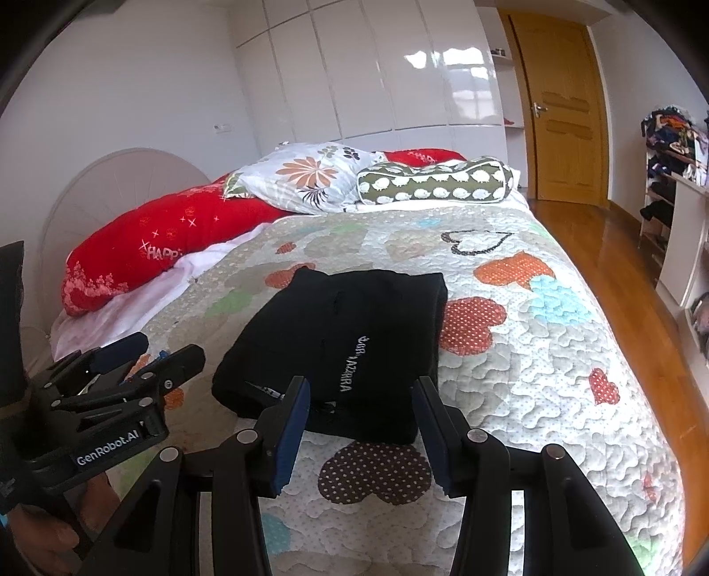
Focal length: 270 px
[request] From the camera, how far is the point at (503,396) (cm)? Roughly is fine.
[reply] I'd say 19 centimetres.
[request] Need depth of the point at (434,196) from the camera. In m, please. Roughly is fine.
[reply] 0.63 metres.
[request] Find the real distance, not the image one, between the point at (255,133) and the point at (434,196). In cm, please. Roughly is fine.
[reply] Just about 229 centimetres.
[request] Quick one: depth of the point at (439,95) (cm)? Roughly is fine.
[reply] Somewhere near 146 centimetres.
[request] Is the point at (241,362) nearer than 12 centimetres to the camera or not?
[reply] no
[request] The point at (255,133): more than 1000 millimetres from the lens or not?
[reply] yes
